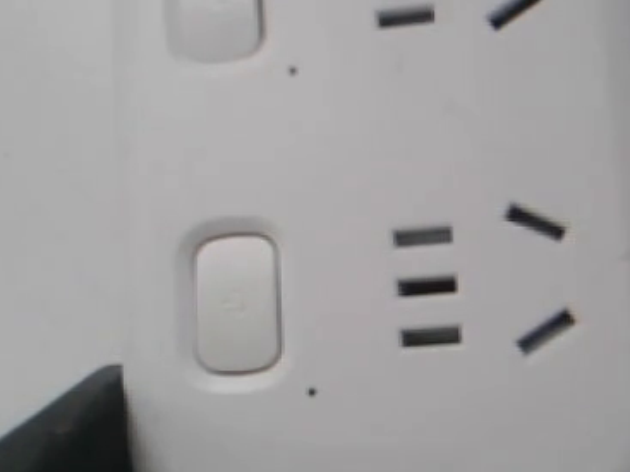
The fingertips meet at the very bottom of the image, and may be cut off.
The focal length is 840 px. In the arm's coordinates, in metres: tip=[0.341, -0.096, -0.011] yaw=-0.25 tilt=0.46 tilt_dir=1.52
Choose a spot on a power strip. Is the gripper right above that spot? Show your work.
Power strip: pixel (404, 349)
Where the gripper would land: (407, 458)
Offset right in the image ~ 0.002 m
Offset up in the image ~ 0.016 m
Image right, in the arm's axes = (cos(yaw), sin(yaw)) = (cos(-0.25), sin(-0.25)) = (0.969, -0.247)
Image up, in the arm's axes = (-sin(yaw), cos(yaw)) = (0.247, 0.969)
Move = offset right * image right + offset up * image up = 0.002 * (0.969, -0.247) + 0.016 * (0.247, 0.969) = (0.006, 0.015) m
Target = tip + move = (0.341, -0.096) + (0.006, 0.015) = (0.347, -0.081) m
Distance to move = sqrt(0.006**2 + 0.015**2) = 0.016 m
Lined up (within 0.02 m)? 0.016 < 0.02, so yes
